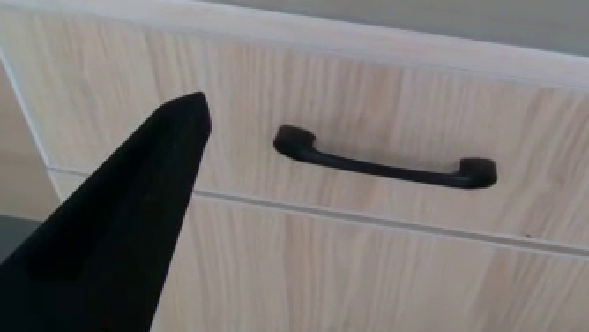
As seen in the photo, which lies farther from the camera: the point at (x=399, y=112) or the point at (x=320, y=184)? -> The point at (x=320, y=184).
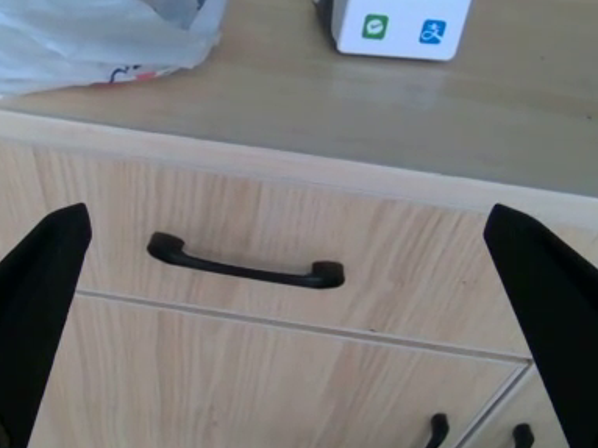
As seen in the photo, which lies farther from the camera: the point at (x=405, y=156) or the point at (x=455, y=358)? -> The point at (x=455, y=358).
